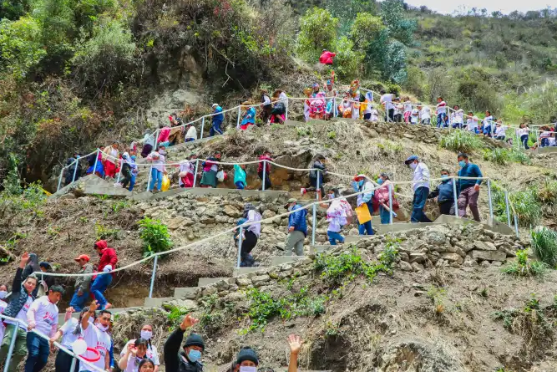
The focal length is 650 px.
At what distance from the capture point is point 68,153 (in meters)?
21.0

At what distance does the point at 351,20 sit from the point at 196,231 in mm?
24461

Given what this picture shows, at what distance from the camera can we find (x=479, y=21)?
6174 cm

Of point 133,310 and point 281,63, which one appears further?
point 281,63

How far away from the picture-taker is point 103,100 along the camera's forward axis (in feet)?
73.4

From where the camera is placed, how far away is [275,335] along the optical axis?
10.1 meters

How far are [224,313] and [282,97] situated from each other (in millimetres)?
9753

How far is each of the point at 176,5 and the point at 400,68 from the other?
1293 cm

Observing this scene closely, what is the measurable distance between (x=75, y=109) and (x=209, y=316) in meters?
13.0

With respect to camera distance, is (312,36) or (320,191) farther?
(312,36)

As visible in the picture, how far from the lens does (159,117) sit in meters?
21.9

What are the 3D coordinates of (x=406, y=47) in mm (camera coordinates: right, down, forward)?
(6885, -7482, 35279)

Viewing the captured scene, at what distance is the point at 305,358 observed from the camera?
9.31 metres

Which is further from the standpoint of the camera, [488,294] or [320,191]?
[320,191]

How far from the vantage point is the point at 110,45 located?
2275cm

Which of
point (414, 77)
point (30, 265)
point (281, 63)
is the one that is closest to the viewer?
point (30, 265)

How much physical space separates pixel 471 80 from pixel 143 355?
104 ft

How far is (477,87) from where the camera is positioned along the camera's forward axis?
116 ft

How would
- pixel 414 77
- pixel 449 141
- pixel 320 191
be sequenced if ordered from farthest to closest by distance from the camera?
pixel 414 77 → pixel 449 141 → pixel 320 191

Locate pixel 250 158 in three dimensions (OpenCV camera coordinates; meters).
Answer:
(-0.76, -0.73, 17.14)

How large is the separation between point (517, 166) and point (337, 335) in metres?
11.7

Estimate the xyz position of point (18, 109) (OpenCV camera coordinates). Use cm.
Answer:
(-884, -262, 2174)

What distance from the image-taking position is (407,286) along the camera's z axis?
10.1 meters
